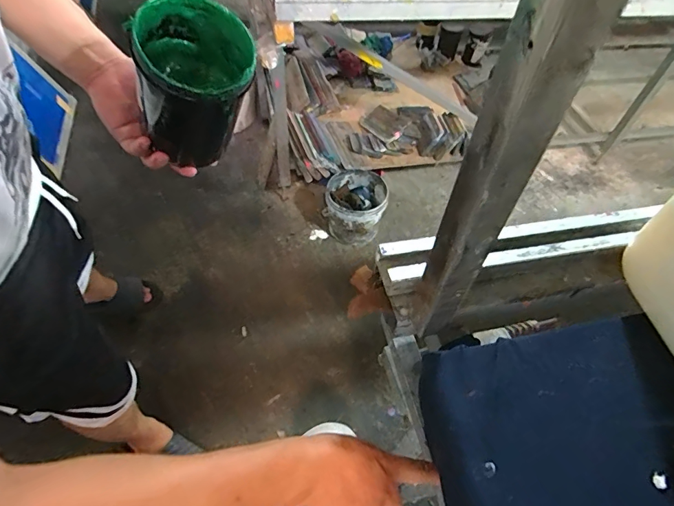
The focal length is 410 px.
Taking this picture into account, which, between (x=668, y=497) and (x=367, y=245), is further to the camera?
(x=367, y=245)

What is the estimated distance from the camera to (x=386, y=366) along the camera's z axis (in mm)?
680

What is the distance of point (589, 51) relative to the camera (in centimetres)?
17.4

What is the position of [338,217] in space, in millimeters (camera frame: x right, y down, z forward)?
(7, -129, 1477)

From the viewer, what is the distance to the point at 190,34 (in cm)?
43.7

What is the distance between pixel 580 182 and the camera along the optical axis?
1.980 meters

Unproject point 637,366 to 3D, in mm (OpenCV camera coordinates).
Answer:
(296, 112, 392)

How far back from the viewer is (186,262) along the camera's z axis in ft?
5.055

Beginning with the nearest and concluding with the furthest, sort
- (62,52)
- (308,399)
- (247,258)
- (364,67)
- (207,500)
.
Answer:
(207,500), (62,52), (308,399), (247,258), (364,67)

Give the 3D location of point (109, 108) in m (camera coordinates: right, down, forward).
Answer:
(-0.267, -0.170, 0.484)

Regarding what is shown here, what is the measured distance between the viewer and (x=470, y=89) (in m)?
2.015

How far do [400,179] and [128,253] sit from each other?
1.198m

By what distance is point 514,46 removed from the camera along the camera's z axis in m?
0.190

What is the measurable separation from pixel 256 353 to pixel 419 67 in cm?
171.5

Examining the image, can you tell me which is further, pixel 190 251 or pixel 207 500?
pixel 190 251

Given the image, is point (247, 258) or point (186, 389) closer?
point (186, 389)

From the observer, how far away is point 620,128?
6.018 feet

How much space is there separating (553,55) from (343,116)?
1.706m

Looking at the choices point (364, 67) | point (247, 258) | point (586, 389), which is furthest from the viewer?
point (364, 67)

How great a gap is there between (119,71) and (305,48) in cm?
182.8

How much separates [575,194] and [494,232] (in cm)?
196.3

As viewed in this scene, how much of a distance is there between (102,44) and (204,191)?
127.8cm

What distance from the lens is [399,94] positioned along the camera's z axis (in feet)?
6.377
